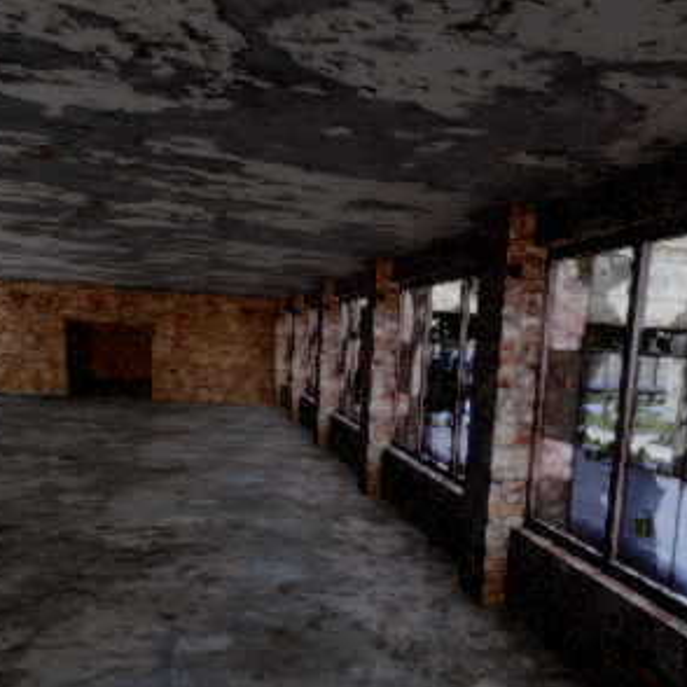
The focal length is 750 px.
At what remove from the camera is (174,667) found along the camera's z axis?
4.61m

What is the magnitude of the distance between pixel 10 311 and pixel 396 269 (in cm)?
1627

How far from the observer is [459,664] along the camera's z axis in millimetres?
4699

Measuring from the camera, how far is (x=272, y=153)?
4826 millimetres

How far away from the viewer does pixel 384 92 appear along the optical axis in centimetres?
352

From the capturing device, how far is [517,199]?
18.5ft

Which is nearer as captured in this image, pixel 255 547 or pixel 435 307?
pixel 255 547

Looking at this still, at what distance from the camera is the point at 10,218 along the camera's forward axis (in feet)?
29.0

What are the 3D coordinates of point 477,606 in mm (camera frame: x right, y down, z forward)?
(1120, 2186, 5844)

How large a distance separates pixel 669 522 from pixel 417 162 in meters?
12.4

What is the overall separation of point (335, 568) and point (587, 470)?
15642 mm

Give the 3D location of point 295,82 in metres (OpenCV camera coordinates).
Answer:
(-0.18, -1.09, 3.51)

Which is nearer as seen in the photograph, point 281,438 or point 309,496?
point 309,496

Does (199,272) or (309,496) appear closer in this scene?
(309,496)

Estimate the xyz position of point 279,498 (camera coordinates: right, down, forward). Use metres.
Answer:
(-0.81, 2.09, 9.76)

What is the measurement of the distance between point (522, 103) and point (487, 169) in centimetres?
128

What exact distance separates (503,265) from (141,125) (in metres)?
2.79

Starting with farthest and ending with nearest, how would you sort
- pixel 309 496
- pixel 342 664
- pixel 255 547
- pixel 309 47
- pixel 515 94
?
pixel 309 496, pixel 255 547, pixel 342 664, pixel 515 94, pixel 309 47

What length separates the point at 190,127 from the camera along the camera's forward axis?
14.4ft

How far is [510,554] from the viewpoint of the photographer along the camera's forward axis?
5.78 metres

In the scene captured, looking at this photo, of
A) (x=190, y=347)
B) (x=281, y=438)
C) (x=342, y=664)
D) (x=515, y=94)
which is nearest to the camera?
(x=515, y=94)

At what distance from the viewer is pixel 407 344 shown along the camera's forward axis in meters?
10.3

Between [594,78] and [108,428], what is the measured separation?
569 inches
